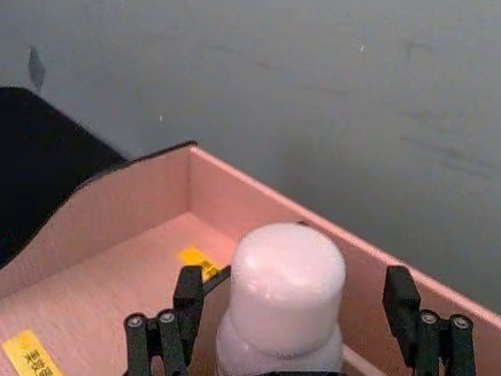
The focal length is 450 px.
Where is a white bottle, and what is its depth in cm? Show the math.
Pixel: (279, 321)
Opposite edges: (230, 301), (339, 305)
Size in the image = √((339 - 230)² + (305 - 301)²) = 109 px
Actual size ≈ 3.4 cm
Distance from the camera = focal length · actual size / size in the image = 450 · 3.4 / 109 = 14.0 cm
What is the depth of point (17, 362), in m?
0.221
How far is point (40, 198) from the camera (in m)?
0.498
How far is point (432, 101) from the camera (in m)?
0.286
